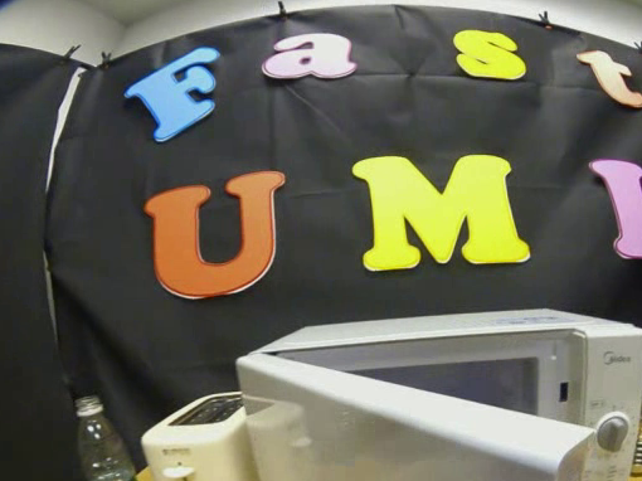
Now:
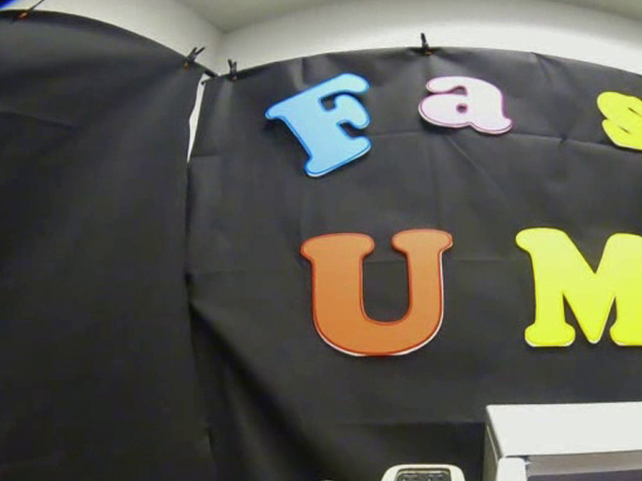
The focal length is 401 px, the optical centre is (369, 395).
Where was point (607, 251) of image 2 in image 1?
[456, 172]
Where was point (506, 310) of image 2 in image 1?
[344, 238]
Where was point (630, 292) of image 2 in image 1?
[484, 210]
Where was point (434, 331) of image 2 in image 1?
[267, 265]
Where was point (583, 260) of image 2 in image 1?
[427, 182]
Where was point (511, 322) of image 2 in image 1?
[350, 250]
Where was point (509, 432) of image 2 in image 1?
[285, 342]
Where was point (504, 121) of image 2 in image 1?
[347, 66]
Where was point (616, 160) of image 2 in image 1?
[469, 89]
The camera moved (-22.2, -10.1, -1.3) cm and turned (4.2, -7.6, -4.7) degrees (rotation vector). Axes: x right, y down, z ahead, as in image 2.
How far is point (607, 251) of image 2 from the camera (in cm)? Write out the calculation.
In image 1: (456, 172)
Lens distortion: too large to triangulate
Depth ≈ 77.4 cm
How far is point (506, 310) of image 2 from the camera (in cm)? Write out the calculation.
In image 1: (344, 238)
Lens distortion: too large to triangulate
Depth ≈ 82.5 cm
